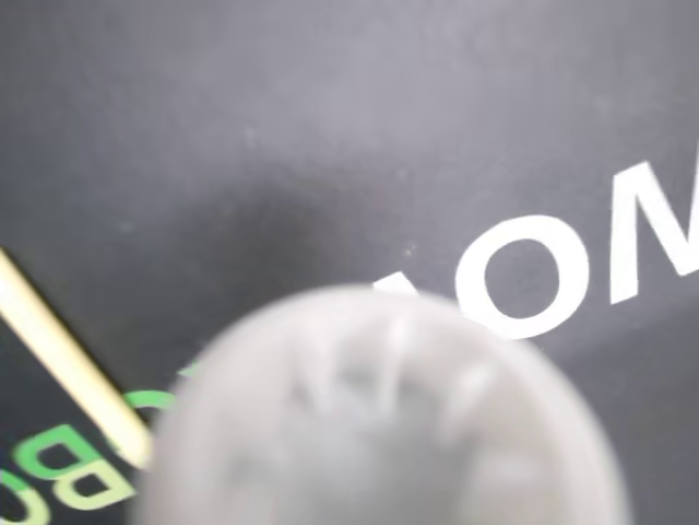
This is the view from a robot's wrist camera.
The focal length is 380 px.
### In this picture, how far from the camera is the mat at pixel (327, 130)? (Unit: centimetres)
9.4 cm

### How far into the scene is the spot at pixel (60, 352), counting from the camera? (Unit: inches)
4.5 in

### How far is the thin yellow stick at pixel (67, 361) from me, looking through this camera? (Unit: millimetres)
116 mm

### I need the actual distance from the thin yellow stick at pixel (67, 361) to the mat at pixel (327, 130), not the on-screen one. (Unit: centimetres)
10.4 cm

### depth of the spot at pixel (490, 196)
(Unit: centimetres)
10.2 cm

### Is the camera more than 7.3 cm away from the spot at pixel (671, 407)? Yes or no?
Yes

